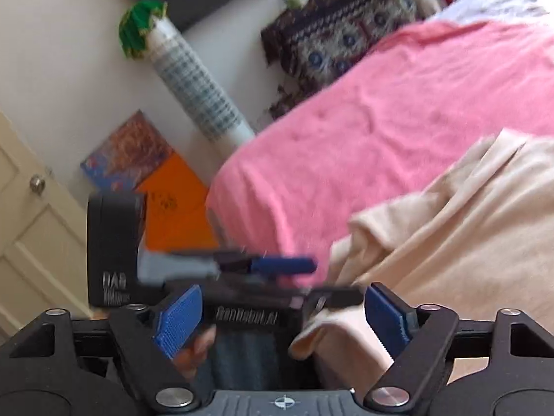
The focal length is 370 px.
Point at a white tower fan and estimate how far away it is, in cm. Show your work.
Location: (197, 85)
Endpoints: (175, 99), (210, 72)
Size in the image = √((210 − 175)² + (99 − 72)²) = 44 px
Actual size ≈ 17.7 cm
Depth = focal length × actual size / size in the image = 370 × 17.7 / 44 = 148.8 cm
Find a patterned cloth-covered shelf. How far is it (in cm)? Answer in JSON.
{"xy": [340, 21], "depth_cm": 155.2}
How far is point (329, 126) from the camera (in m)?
0.59
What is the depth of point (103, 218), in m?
0.20
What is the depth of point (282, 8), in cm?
166.3
